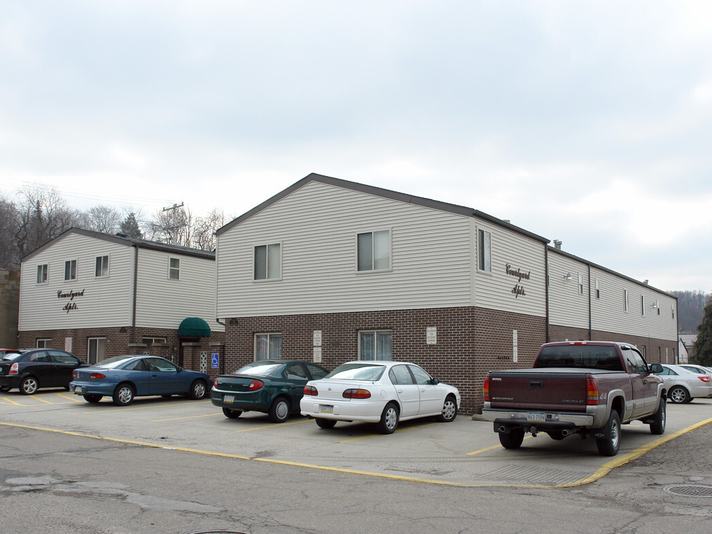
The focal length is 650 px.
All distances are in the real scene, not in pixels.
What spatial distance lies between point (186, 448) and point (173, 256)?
60.6ft

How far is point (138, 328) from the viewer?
1045 inches

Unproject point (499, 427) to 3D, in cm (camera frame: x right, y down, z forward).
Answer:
(233, 261, 1060)

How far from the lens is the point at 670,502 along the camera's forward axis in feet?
24.5

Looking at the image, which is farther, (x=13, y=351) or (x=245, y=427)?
(x=13, y=351)

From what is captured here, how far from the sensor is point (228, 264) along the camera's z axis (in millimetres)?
22926

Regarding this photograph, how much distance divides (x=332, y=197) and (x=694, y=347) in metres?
39.2

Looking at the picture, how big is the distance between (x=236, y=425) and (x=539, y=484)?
7.85 metres

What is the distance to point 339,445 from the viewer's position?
38.5 feet

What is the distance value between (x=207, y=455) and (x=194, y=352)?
621 inches

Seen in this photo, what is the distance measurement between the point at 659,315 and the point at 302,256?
2791cm

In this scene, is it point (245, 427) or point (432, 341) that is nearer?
point (245, 427)

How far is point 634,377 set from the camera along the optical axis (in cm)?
1157

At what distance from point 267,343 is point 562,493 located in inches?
583

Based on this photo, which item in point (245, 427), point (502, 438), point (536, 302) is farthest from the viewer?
point (536, 302)

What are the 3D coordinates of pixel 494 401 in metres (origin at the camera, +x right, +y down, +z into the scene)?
(2.26, 2.20, 10.65)

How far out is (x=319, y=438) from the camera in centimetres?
1254

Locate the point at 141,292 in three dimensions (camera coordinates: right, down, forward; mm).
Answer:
(-8920, 1066, 26787)

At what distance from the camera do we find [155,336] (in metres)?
27.2

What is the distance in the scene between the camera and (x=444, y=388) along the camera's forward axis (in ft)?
49.7

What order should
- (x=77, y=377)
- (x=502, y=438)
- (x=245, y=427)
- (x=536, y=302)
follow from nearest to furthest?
(x=502, y=438) → (x=245, y=427) → (x=77, y=377) → (x=536, y=302)

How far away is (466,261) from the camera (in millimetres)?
17674
